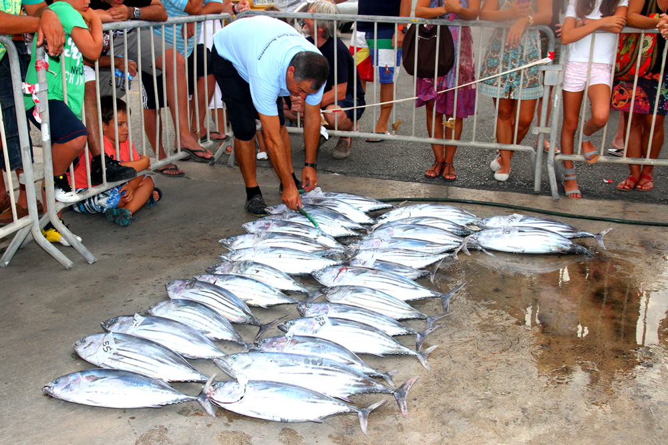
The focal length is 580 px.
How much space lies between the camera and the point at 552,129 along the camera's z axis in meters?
5.33

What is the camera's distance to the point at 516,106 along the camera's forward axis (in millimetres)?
5695

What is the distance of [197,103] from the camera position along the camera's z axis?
221 inches

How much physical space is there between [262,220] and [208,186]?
4.28 ft

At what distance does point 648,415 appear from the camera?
258 centimetres

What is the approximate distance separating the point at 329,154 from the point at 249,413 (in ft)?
14.8

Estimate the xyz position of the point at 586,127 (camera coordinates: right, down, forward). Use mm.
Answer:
(2312, -873, 5293)

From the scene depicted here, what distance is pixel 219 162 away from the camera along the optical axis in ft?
20.9

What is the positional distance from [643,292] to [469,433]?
6.02 feet

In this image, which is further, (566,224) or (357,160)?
(357,160)

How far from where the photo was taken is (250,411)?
255 centimetres

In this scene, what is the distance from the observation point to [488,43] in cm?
555

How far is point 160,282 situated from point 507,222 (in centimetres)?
254

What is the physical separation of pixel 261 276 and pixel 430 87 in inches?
120

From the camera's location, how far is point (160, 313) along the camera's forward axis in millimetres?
3201

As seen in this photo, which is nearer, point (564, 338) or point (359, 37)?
point (564, 338)

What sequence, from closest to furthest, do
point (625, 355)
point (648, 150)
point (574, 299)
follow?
point (625, 355)
point (574, 299)
point (648, 150)

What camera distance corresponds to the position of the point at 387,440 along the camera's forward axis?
2457 mm

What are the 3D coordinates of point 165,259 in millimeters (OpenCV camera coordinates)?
(-1188, 262, 4082)

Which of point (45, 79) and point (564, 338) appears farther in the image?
point (45, 79)

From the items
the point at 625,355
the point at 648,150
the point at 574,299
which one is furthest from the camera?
the point at 648,150

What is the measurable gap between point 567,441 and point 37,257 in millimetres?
3572

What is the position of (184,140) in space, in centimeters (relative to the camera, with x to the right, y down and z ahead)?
(-144, -78, 554)
